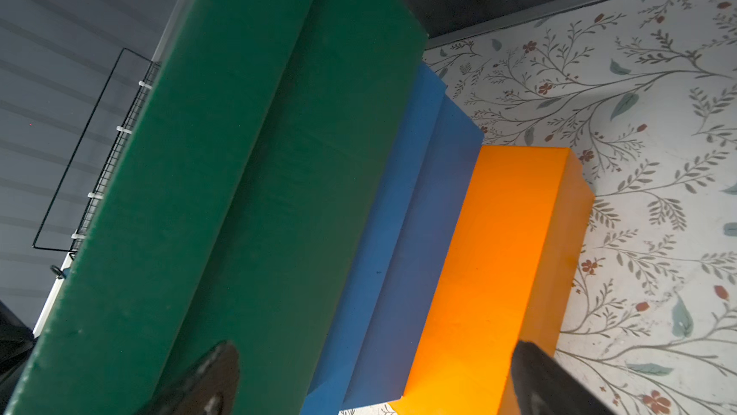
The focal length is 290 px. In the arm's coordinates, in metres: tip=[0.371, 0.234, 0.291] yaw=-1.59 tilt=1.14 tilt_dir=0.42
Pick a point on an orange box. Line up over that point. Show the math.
Orange box: pixel (503, 290)
Going straight down, the gripper lands at: (581, 364)
Offset right in the image ≈ -0.016 m
Offset up in the image ≈ 0.048 m
Image right, in the arm's axes = (cos(yaw), sin(yaw)) = (cos(-1.59), sin(-1.59)) = (-0.019, -1.000)
Image up, in the arm's axes = (-sin(yaw), cos(yaw)) = (1.000, -0.019)
Move = offset right × image right + offset up × image up = -0.016 × (-0.019, -1.000) + 0.048 × (1.000, -0.019) = (0.048, 0.015) m
Target = tip + move = (0.371, 0.234) + (0.048, 0.015) = (0.419, 0.249) m
Distance to move = √(0.048² + 0.015²) = 0.050 m
Lined up to begin with (within 0.02 m)? 0.050 ≥ 0.02, so no
